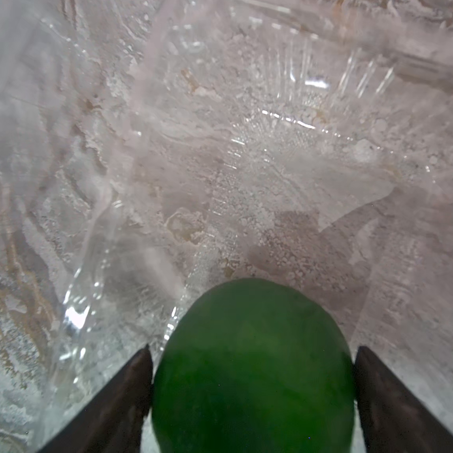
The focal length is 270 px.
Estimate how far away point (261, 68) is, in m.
0.132
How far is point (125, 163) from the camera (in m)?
0.144
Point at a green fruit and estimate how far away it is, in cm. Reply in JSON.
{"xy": [255, 382], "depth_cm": 7.5}
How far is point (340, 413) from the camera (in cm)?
7.9
